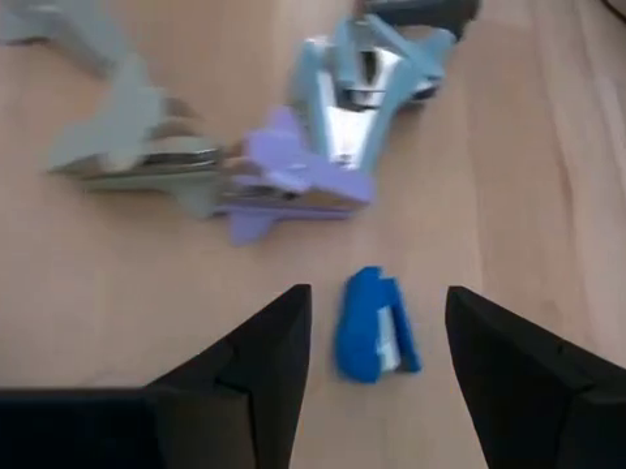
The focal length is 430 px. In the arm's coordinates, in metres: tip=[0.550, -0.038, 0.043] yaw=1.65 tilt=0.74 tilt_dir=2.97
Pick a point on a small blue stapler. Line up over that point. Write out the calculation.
Small blue stapler: pixel (372, 330)
Where the gripper would land: (353, 325)
Offset right in the picture ~ 0.006 m
Offset up in the picture ~ -0.001 m
Picture right, in the arm's axes = (cos(yaw), sin(yaw)) = (cos(1.65), sin(1.65)) = (-0.079, 0.997)
Picture up, in the arm's axes = (-sin(yaw), cos(yaw)) = (-0.997, -0.079)
Move = offset right * picture right + offset up * picture up = 0.006 * (-0.079, 0.997) + (-0.001) * (-0.997, -0.079) = (0.001, 0.006) m
Goal = tip + move = (0.550, -0.038) + (0.001, 0.006) = (0.551, -0.032) m
Length of the move = sqrt(0.001**2 + 0.006**2) = 0.006 m
Lined up to begin with (within 0.02 m)? 0.006 < 0.02, so yes
